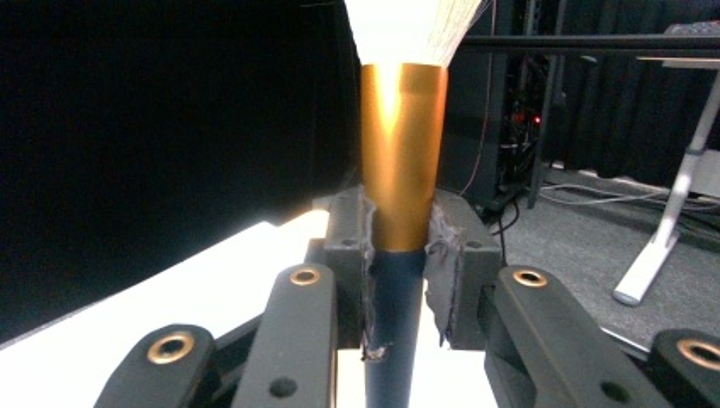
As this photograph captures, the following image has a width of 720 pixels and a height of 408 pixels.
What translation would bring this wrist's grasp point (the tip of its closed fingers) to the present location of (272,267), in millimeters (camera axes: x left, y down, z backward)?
(114, 71, -334)

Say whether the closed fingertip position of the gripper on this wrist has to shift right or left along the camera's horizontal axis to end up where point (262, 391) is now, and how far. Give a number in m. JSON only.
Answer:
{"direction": "left", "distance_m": 0.021}

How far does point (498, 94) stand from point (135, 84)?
1.119 meters

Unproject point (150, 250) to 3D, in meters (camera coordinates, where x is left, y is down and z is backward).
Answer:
(0.474, 0.107, -0.832)

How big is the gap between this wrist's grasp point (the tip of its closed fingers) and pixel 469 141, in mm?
1428

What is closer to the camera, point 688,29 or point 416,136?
point 416,136

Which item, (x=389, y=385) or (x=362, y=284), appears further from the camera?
(x=389, y=385)

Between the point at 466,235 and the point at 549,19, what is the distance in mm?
2054

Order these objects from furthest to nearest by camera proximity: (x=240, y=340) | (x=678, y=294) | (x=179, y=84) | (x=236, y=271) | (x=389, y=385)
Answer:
(x=678, y=294) → (x=179, y=84) → (x=236, y=271) → (x=389, y=385) → (x=240, y=340)

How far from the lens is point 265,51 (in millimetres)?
1006

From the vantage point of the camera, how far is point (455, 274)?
0.077 m

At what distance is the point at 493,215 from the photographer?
1.622 meters

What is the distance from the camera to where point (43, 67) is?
605 millimetres

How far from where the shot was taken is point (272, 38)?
3.333 ft

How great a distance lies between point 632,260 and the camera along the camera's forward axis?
1332 mm

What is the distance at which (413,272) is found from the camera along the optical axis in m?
0.097

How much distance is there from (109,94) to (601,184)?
2.003m

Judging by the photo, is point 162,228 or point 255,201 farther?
point 255,201

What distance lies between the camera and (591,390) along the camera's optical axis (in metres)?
0.047

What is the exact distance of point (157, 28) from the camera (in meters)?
0.746

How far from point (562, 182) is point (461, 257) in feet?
6.752

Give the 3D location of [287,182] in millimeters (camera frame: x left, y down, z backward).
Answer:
(231, -67, -1195)

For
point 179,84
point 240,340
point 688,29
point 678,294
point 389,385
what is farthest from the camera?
point 678,294

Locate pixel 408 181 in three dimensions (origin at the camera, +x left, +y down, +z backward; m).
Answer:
(-0.012, -0.005, -0.089)

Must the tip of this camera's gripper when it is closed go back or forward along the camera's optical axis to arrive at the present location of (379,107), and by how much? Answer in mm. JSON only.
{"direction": "back", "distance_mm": 27}

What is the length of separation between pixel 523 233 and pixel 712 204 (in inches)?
30.72

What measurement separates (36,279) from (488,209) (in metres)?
1.472
